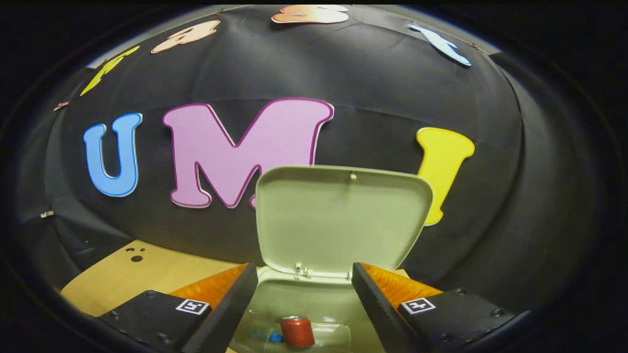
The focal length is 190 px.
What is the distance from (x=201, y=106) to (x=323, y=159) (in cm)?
28.7

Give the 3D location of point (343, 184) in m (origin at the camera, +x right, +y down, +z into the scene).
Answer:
(0.031, 0.009, 0.194)

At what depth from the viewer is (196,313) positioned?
45mm

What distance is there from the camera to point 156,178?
13.80 inches

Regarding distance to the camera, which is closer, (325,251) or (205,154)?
(325,251)

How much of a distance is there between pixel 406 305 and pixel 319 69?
38.1cm

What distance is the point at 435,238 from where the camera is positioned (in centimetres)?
43.4

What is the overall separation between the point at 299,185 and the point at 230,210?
0.28 metres

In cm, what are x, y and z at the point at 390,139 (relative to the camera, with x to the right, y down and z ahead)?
(15.1, -8.8, 33.5)

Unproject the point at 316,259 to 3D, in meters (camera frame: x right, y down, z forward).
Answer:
(0.004, 0.125, 0.225)

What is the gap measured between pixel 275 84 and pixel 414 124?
0.28 meters

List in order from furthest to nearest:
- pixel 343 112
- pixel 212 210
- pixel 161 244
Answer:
pixel 161 244
pixel 212 210
pixel 343 112

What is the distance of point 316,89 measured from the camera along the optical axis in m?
0.30

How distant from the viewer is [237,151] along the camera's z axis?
340 millimetres

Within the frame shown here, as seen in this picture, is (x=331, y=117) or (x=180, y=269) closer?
(x=331, y=117)

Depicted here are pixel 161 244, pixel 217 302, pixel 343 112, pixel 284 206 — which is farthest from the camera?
pixel 161 244

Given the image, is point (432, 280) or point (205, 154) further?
point (432, 280)

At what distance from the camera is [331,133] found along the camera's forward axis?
333mm

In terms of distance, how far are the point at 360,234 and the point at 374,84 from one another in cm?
30.4

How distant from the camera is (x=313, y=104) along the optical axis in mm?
312

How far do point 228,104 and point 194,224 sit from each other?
1.207 ft

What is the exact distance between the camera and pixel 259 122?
1.053 feet

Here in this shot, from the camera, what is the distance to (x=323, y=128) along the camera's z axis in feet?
1.08
